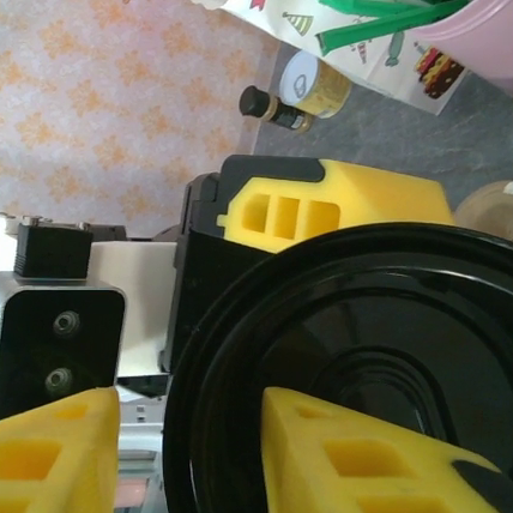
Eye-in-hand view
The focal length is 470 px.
<question>is the round black plastic lid at (427, 327) down or up from the pink cup at (510, 36) in the photo? one word answer</question>
<answer>down</answer>
<question>Is the round black plastic lid at (427, 327) right of the claw? Answer yes or no.</question>
<answer>yes</answer>
<question>Is the round black plastic lid at (427, 327) at a smaller or larger distance from the camera than the pink cup at (510, 36)? Say closer or farther.</question>
<answer>closer</answer>
<question>Is the round black plastic lid at (427, 327) to the right of the pink cup at (510, 36) or to the left of it, in the image?</question>
<answer>left</answer>
